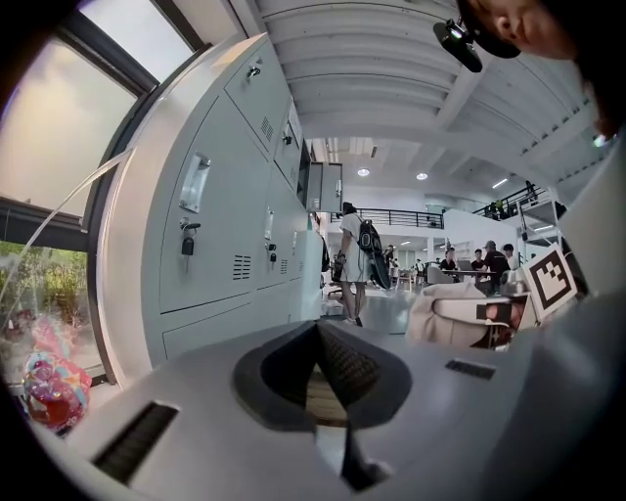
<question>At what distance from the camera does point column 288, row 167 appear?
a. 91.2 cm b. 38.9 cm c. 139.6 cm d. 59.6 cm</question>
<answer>d</answer>
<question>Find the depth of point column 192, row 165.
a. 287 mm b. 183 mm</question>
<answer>b</answer>
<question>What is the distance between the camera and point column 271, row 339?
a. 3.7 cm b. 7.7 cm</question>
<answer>b</answer>
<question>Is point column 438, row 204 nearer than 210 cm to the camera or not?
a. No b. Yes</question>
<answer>a</answer>
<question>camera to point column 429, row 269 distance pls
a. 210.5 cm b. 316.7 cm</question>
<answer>a</answer>
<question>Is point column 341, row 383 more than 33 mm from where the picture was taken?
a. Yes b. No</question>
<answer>a</answer>
